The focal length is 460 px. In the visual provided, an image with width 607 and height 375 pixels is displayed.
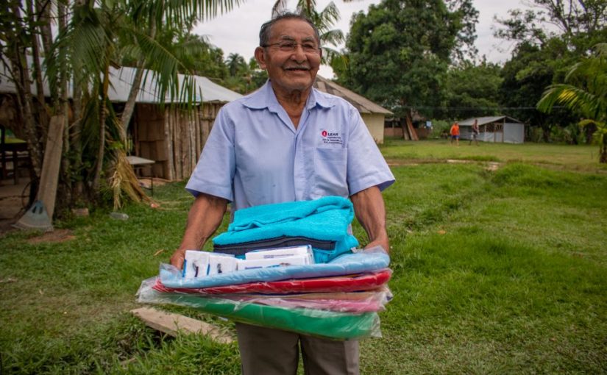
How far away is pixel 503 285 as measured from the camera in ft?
13.4

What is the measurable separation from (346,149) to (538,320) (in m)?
2.54

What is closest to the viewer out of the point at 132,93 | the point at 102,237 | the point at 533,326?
the point at 533,326

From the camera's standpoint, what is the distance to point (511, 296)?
3.87 meters

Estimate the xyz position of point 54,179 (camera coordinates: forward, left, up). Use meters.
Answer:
(6.64, 3.58, 0.12)

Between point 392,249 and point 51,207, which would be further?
point 51,207

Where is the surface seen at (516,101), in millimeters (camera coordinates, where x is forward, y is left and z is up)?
(34750, -16029, 6495)

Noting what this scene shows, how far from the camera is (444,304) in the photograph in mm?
3764

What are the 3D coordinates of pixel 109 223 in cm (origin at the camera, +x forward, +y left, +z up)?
(670, 281, -53)

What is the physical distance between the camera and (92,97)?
7.11 m

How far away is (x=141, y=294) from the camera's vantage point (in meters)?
1.53

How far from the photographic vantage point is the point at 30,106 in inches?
254

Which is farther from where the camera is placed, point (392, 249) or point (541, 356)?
point (392, 249)

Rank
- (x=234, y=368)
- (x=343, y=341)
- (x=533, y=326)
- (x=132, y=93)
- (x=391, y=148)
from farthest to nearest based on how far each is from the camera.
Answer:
(x=391, y=148) > (x=132, y=93) > (x=533, y=326) > (x=234, y=368) > (x=343, y=341)

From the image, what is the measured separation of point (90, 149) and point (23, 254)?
2492 millimetres

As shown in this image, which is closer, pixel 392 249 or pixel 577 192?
pixel 392 249

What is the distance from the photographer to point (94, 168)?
24.3 ft

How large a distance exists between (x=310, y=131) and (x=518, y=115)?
37.6 meters

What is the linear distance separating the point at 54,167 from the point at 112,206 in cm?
132

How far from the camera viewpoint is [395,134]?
1571 inches

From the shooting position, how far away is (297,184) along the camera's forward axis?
5.86 ft

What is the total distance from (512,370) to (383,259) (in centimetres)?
211

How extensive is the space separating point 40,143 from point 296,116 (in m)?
6.16
